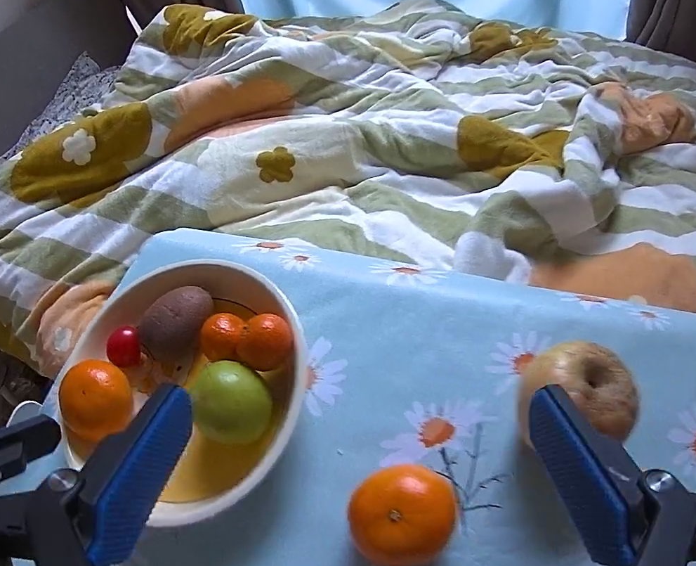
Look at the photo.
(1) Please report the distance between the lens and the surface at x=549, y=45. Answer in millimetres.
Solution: about 823 millimeters
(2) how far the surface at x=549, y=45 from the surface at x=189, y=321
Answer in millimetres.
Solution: about 984 millimeters
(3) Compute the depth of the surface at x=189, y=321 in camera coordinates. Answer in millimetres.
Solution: about 293 millimeters
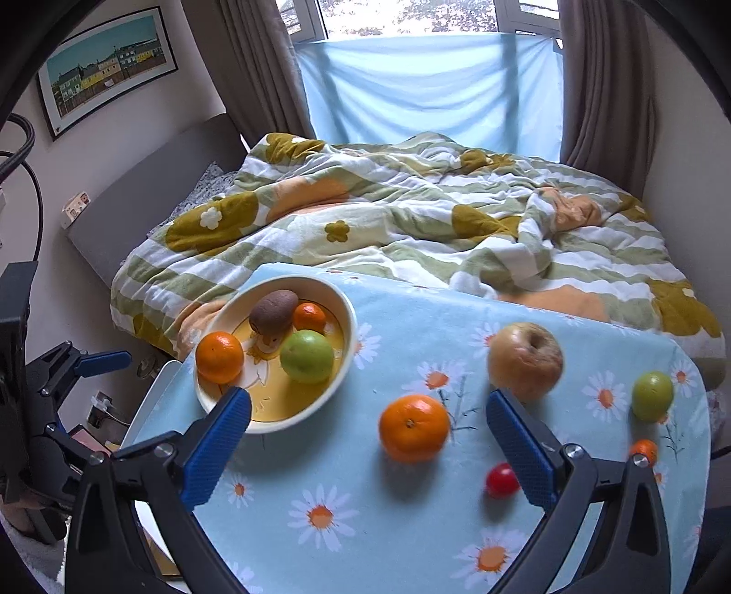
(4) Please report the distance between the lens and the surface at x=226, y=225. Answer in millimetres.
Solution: about 784 millimeters
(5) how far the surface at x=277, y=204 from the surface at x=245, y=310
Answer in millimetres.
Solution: about 562 millimeters
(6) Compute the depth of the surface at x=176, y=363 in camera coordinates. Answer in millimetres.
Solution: about 303 millimeters
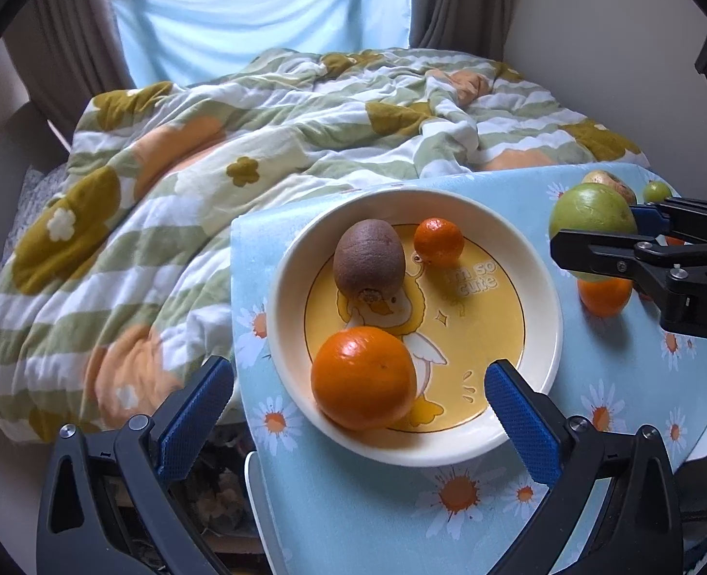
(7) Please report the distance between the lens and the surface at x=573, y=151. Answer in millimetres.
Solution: about 521 millimeters
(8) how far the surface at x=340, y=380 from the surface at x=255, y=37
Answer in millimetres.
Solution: about 1417 millimeters
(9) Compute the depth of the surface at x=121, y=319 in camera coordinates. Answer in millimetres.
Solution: about 411 millimeters
